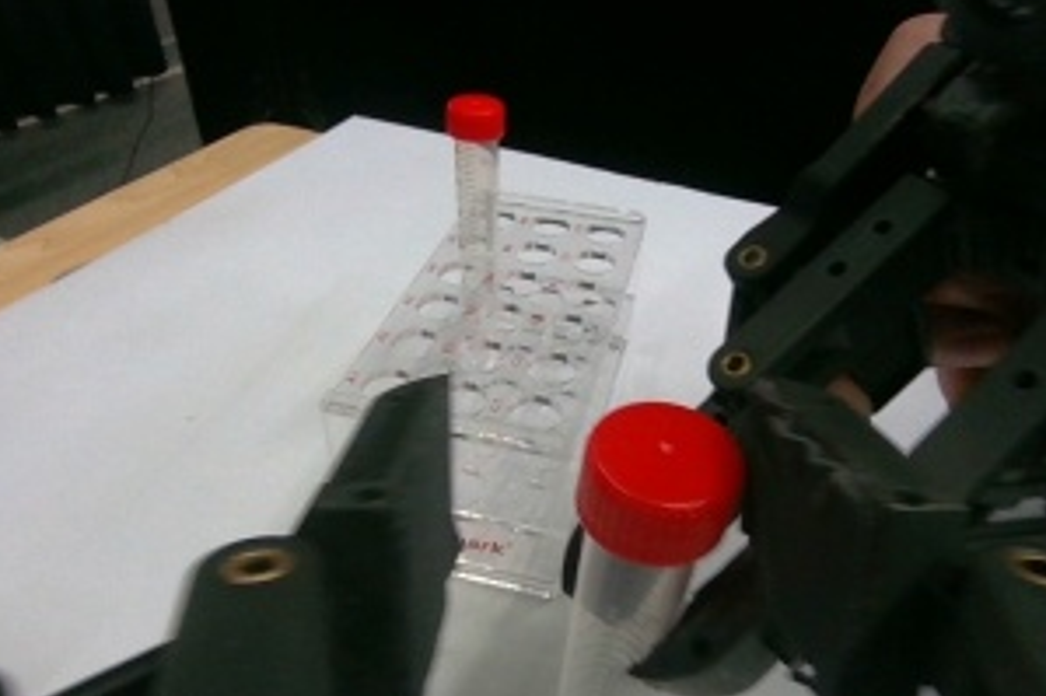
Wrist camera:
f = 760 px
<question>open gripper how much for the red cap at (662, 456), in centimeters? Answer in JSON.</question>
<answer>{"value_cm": 2.0}</answer>
